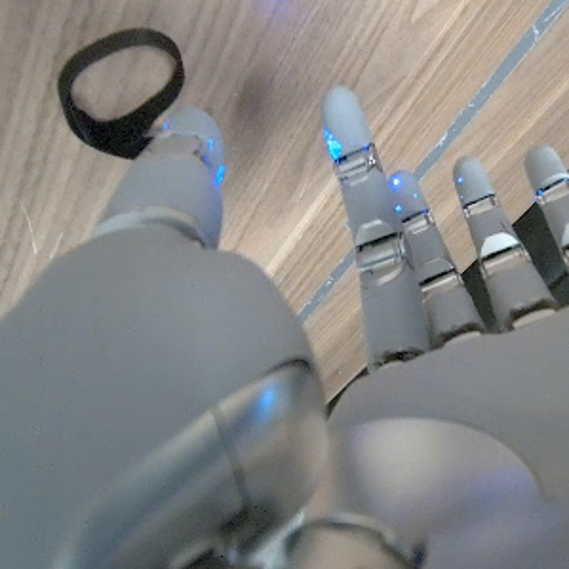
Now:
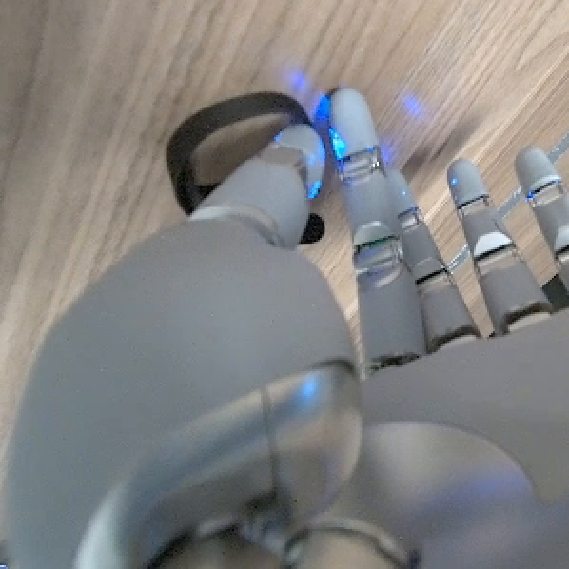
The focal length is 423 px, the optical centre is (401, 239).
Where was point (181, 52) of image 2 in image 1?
out of view
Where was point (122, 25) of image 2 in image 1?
out of view
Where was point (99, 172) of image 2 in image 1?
[19, 87]
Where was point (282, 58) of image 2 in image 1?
out of view
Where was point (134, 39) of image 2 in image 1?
out of view
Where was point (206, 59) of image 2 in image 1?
out of view
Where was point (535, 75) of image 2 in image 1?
[433, 29]
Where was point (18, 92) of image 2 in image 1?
out of view
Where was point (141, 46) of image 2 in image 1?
out of view
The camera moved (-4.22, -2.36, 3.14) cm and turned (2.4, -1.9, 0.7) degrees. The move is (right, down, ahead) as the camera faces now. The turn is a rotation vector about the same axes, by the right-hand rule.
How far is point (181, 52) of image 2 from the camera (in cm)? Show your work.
Same point in image 1: out of view, so can't triangulate
Depth by eye ≈ 11.5 cm
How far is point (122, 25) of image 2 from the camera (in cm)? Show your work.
Same point in image 1: out of view, so can't triangulate
Depth by eye ≈ 10.4 cm
